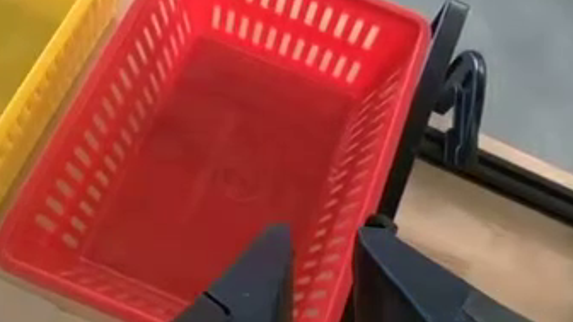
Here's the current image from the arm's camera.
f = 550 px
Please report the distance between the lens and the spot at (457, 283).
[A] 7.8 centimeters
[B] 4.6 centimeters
[A] 7.8 centimeters
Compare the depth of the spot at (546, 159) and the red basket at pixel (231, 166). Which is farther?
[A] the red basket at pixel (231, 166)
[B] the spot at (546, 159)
[B] the spot at (546, 159)
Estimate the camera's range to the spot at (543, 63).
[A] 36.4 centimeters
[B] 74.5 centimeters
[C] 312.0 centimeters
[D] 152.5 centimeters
[D] 152.5 centimeters
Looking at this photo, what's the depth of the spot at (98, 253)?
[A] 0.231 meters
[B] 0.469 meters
[A] 0.231 meters
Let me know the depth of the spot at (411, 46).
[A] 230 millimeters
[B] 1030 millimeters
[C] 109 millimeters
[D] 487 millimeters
[A] 230 millimeters
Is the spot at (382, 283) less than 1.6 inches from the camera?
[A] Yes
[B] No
[B] No
